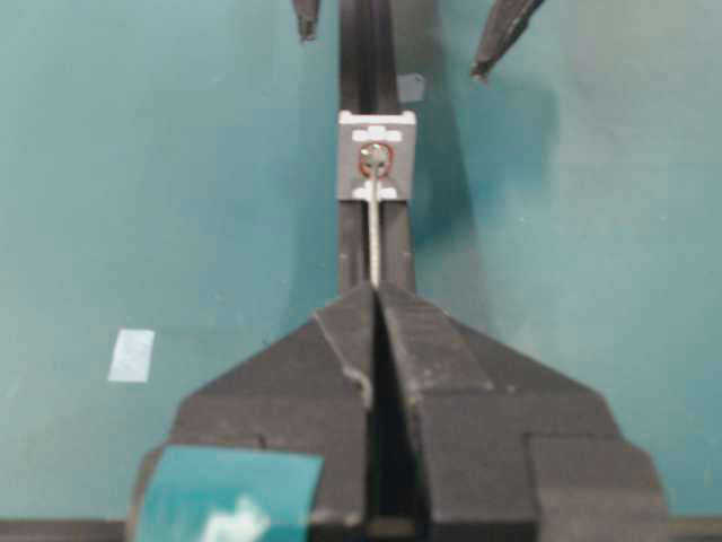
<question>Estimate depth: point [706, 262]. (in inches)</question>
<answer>9.4 inches</answer>
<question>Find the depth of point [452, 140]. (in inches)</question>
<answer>10.7 inches</answer>
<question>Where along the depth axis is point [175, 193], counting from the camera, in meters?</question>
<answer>0.250 meters</answer>
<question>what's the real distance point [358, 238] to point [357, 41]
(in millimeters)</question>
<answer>87 millimeters</answer>
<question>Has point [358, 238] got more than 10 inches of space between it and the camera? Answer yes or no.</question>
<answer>No</answer>
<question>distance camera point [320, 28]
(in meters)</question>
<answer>0.316 meters</answer>
